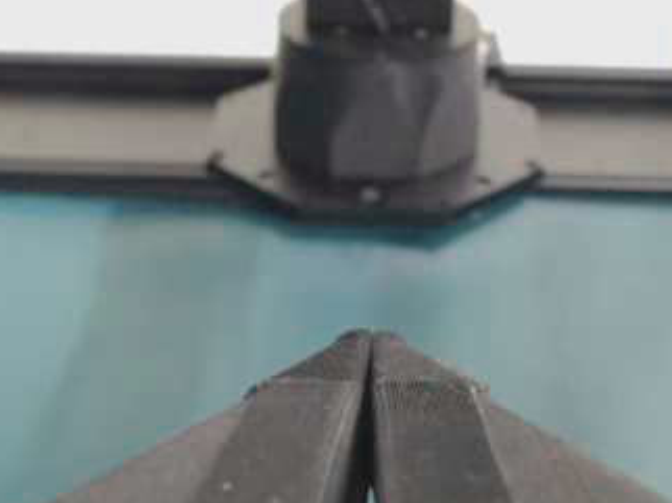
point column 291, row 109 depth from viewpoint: 73.5 centimetres
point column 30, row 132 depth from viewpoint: 83.5 centimetres
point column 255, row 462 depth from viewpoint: 10.6 centimetres
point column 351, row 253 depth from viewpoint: 69.2 centimetres
